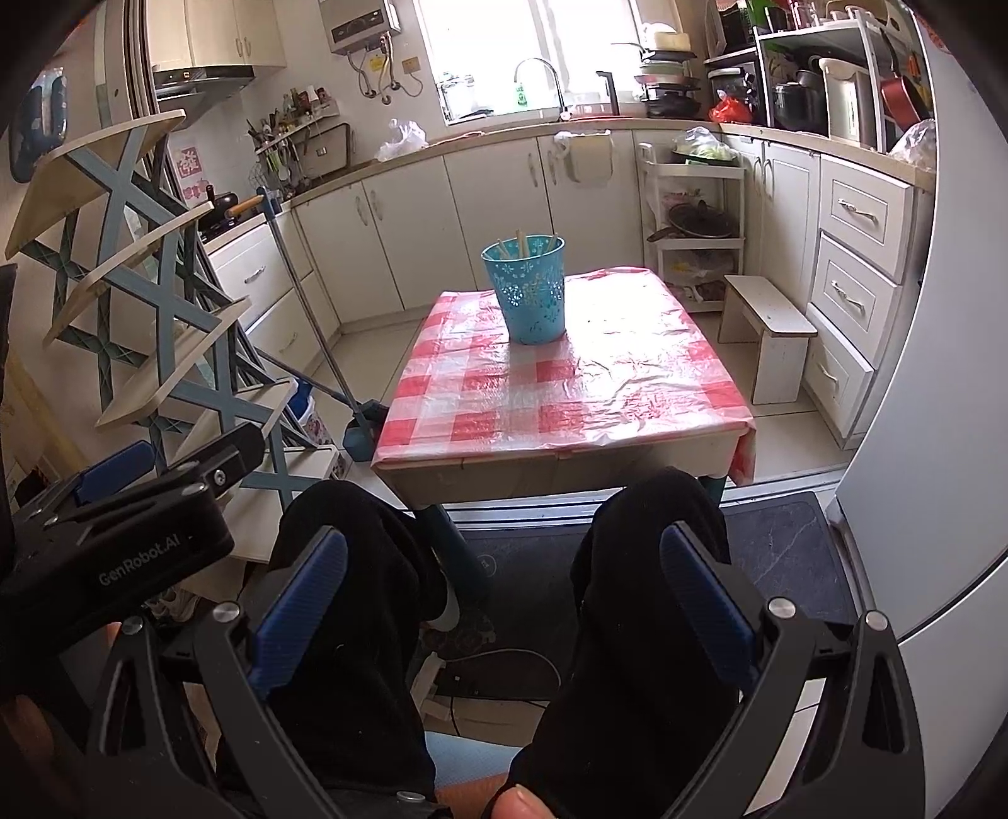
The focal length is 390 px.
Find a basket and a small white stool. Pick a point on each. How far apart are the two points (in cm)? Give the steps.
Basket: pixel (530, 285), depth ≈ 56.2 cm
Small white stool: pixel (761, 314), depth ≈ 88.4 cm
Offset in the image plane ≈ 69.0 cm
Depth offset = 88.4 - 56.2 = 32.2 cm
Straight-line distance = √(offset in the image plane² + depth offset²) = √(69.0² + 32.2²) = 76.1 cm
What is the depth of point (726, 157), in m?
0.936
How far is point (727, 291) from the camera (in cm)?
107.4
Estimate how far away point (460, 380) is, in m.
0.601
